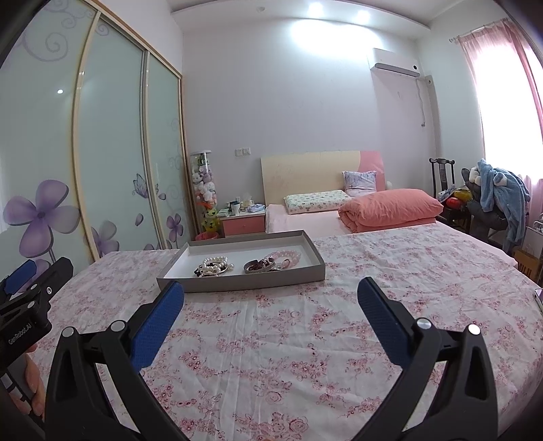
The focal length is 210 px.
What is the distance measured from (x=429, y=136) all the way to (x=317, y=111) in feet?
5.853

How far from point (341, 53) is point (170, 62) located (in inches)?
82.97

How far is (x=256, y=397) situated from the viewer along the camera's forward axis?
0.158 m

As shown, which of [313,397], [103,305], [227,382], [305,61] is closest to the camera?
[313,397]

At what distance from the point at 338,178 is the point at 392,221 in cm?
123.4

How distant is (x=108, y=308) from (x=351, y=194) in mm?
2200

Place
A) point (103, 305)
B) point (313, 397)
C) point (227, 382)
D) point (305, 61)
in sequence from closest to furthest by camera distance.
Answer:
point (313, 397) < point (227, 382) < point (103, 305) < point (305, 61)

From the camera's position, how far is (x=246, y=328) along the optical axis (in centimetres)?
26.7

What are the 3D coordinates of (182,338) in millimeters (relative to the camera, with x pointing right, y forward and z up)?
(-128, 246, -169)

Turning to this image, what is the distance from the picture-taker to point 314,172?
2292mm

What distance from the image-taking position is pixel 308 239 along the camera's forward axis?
1.662 ft

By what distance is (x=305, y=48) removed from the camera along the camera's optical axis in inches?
77.23

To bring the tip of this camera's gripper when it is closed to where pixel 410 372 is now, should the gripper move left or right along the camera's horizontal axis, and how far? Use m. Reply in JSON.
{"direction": "right", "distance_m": 0.040}

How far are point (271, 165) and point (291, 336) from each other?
7.117ft

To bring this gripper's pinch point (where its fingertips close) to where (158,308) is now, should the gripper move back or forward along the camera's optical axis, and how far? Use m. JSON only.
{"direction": "back", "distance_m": 0.051}

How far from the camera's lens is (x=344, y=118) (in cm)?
221.5

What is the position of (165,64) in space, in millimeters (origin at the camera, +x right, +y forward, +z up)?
(-1125, 1537, 1652)

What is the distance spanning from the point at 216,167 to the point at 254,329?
7.539ft

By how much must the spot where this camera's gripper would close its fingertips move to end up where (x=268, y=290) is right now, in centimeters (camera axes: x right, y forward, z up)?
(-0.5, 22.8, -8.8)

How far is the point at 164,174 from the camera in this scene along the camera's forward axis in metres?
1.753

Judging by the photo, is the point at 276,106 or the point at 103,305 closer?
the point at 103,305

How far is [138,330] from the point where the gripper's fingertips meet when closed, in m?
0.086

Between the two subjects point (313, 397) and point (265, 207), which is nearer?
point (313, 397)

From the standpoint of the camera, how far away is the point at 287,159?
226.6cm

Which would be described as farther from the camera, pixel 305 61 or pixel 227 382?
pixel 305 61

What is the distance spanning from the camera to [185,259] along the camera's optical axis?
51.1 centimetres

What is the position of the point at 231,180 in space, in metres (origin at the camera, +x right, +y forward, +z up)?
(-0.466, 2.381, 0.465)
